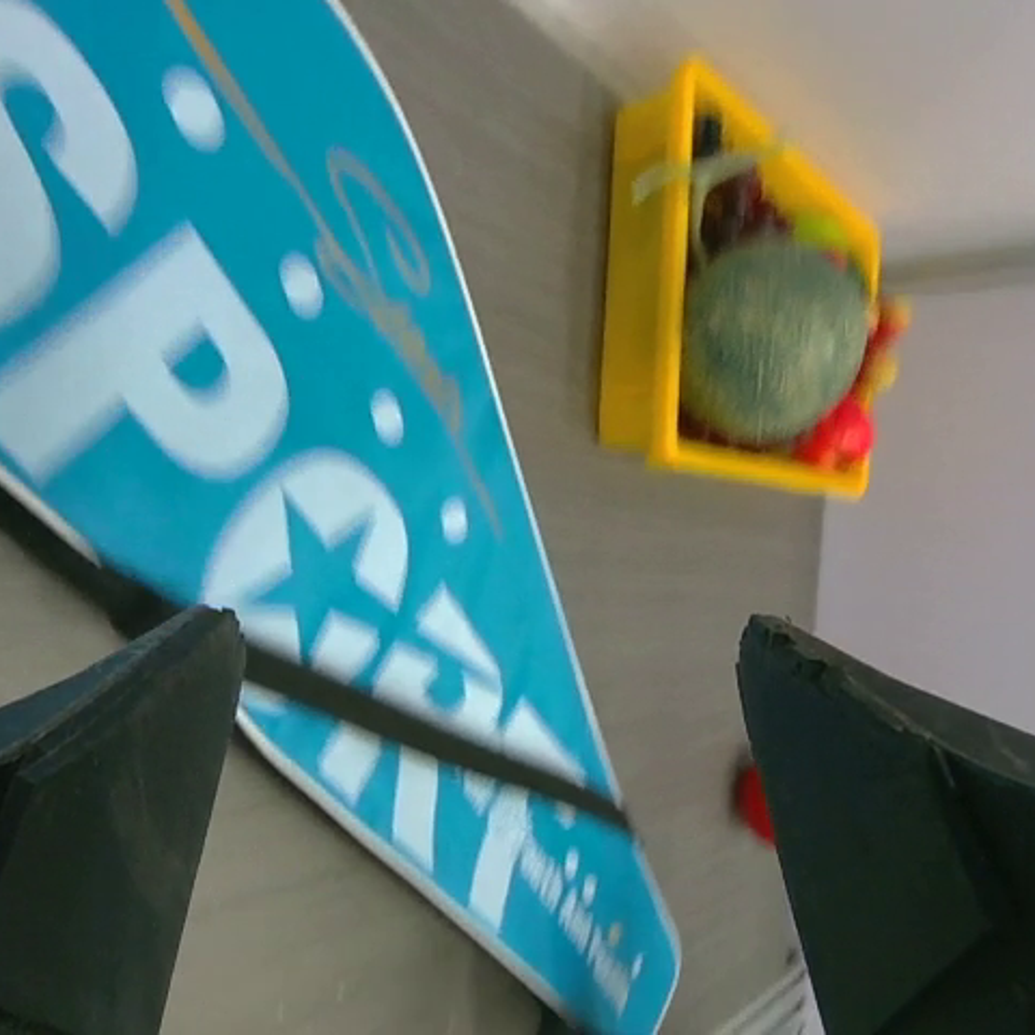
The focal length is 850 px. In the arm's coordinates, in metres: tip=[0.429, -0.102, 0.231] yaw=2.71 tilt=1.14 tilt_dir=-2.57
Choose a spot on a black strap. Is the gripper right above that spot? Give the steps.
Black strap: pixel (134, 609)
Spot straight below the gripper: (11, 575)
Offset right in the image ~ 0.041 m
Offset up in the image ~ -0.014 m
Image right, in the arm's axes = (cos(yaw), sin(yaw)) = (cos(2.71), sin(2.71)) = (-0.908, 0.418)
Image up, in the arm's axes = (-sin(yaw), cos(yaw)) = (-0.418, -0.908)
Move = offset right * image right + offset up * image up = 0.041 * (-0.908, 0.418) + (-0.014) * (-0.418, -0.908) = (-0.031, 0.030) m
Goal = tip + move = (0.429, -0.102) + (-0.031, 0.030) = (0.398, -0.072) m
Length of the move = sqrt((-0.031)**2 + 0.030**2) = 0.043 m
Lined up (within 0.02 m)? 0.043 >= 0.02, so no
